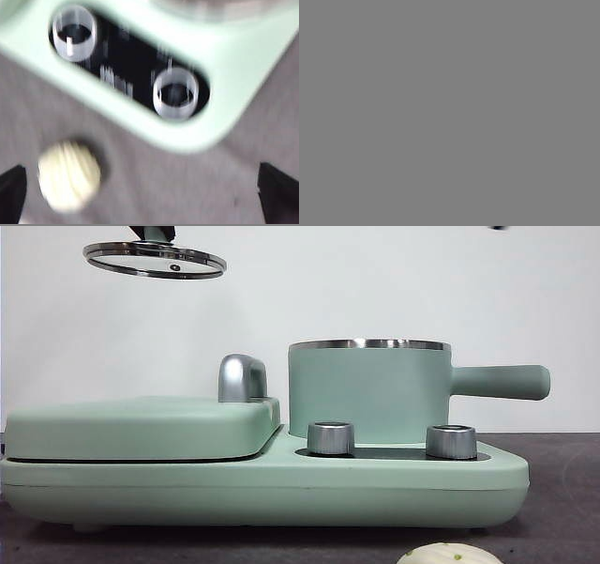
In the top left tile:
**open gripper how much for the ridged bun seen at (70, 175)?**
57 millimeters

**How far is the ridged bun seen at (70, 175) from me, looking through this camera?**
323 millimeters

